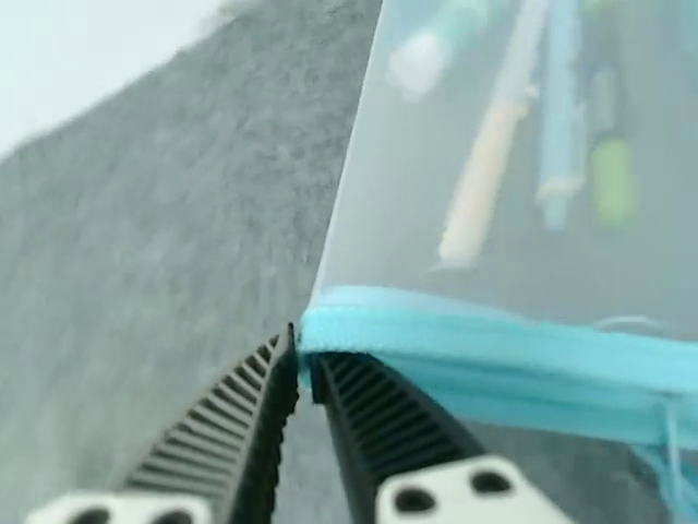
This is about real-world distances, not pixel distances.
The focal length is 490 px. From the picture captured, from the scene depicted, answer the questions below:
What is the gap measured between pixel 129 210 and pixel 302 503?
0.505 feet

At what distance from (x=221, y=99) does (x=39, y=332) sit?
5.48 inches

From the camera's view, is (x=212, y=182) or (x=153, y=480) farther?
(x=212, y=182)

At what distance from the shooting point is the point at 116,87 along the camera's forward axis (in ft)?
0.872

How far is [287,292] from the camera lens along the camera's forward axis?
0.687 ft

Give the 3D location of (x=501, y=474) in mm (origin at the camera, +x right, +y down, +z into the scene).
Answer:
(22, 29, 67)

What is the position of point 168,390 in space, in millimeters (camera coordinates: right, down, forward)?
(-72, 53, 206)

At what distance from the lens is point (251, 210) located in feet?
0.739

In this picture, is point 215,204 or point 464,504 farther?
point 215,204

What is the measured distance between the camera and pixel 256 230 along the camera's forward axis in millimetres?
221

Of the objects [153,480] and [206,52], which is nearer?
[153,480]

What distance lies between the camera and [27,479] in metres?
0.207

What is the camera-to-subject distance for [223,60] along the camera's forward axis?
25.6cm

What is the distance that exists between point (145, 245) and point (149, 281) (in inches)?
0.72

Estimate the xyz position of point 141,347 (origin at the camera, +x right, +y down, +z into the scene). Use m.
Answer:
(-0.086, 0.037, 0.214)

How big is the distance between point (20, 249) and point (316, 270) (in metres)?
0.150

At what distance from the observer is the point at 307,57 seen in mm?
247

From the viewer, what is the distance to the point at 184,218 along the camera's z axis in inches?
9.04

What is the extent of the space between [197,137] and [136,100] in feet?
0.146

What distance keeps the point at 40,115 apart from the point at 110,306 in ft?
0.412

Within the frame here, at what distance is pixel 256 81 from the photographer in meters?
0.248
